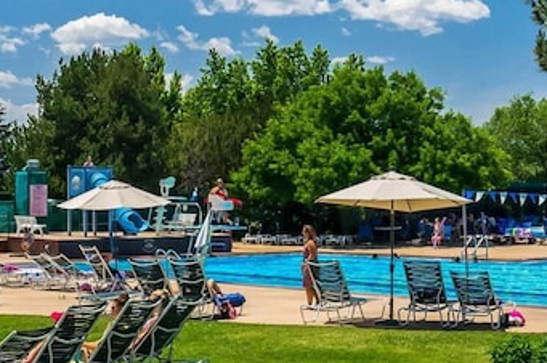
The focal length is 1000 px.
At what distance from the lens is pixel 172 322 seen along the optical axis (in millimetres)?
10028

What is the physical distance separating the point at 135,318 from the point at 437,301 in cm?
685

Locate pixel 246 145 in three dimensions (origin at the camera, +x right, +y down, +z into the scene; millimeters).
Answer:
(-1206, -1588, 43968)

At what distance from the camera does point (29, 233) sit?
108ft

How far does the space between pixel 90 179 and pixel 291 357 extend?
2486 cm

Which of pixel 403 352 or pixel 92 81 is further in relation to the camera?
pixel 92 81

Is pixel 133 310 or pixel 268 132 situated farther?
pixel 268 132

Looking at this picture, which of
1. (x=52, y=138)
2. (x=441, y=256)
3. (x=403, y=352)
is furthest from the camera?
(x=52, y=138)

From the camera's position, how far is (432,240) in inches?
1560

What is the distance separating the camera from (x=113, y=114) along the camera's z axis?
159 ft

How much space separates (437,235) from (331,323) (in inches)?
928

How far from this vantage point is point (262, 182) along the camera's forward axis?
4225 cm

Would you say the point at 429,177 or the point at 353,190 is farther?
the point at 429,177

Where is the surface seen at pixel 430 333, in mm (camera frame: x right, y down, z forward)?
(2179, 2107, 14013)

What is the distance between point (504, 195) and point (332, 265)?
32.4 meters

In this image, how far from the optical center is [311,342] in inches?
511

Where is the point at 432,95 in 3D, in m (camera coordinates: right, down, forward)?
(6.74, -3.65, 42.92)

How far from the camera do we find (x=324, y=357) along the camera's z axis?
38.8ft

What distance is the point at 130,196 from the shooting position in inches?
783

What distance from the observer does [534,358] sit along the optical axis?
8.02 metres

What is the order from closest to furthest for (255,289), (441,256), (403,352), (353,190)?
(403,352) < (353,190) < (255,289) < (441,256)

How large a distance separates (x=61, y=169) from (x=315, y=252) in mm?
33162

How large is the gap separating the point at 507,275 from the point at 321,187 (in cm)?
1199
